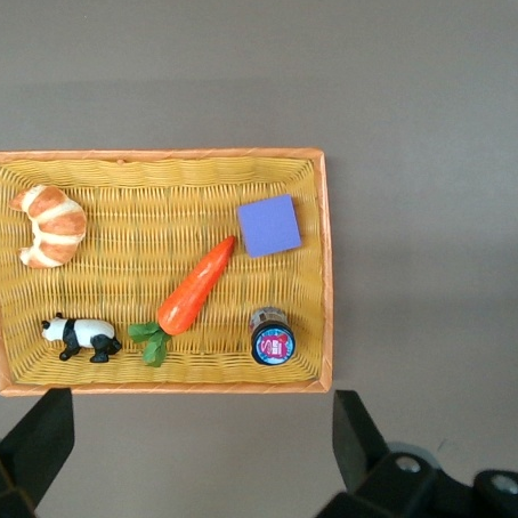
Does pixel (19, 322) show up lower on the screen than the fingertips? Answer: no
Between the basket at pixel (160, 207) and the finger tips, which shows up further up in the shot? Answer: the basket at pixel (160, 207)
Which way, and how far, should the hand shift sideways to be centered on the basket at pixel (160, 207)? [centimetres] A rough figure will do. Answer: 8 to the left
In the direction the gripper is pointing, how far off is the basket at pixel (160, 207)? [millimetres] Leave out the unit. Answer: 401
